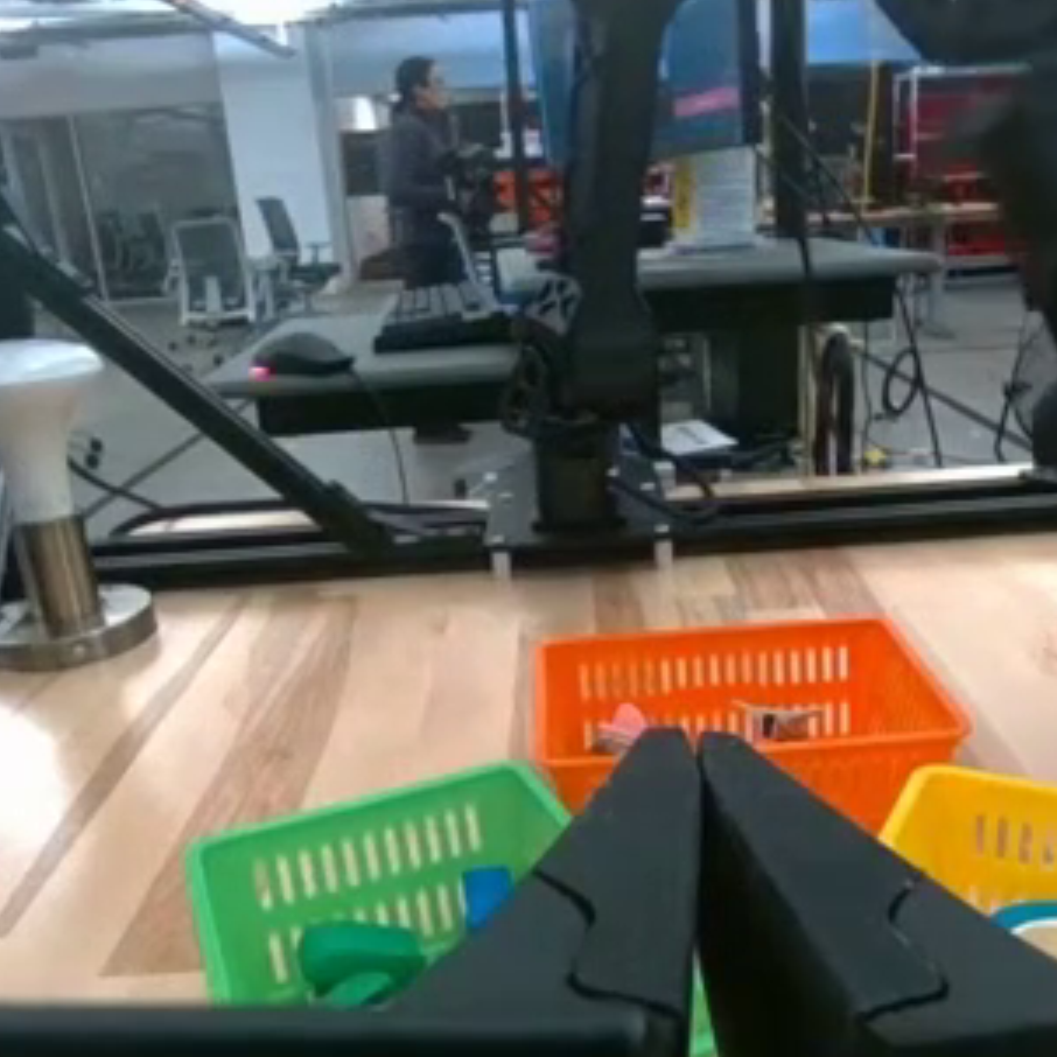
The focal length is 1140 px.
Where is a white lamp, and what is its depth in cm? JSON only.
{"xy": [5, 386], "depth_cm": 59.6}
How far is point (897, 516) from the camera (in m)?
0.770
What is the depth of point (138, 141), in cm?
389.9
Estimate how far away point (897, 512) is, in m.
0.775
